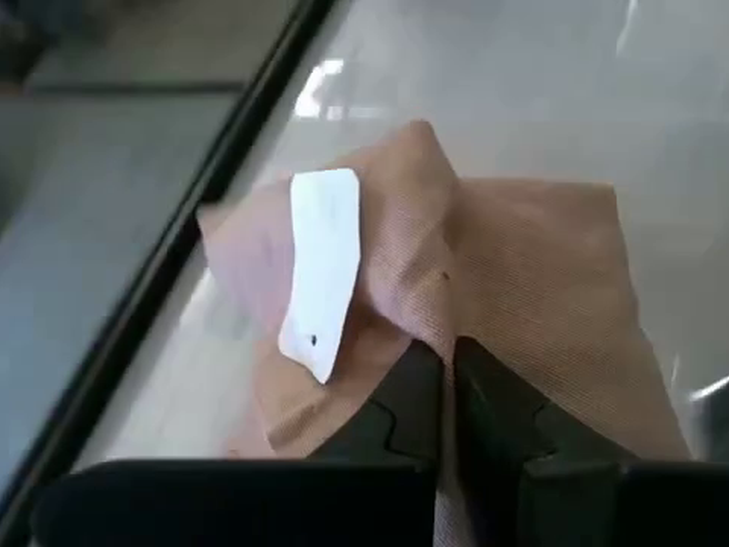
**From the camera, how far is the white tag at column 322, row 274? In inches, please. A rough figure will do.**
5

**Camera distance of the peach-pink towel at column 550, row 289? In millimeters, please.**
119

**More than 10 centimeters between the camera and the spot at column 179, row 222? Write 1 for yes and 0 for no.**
1

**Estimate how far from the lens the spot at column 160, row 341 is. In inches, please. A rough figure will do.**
12

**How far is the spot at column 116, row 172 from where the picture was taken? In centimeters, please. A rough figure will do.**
223

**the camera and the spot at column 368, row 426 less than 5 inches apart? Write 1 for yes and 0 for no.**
1

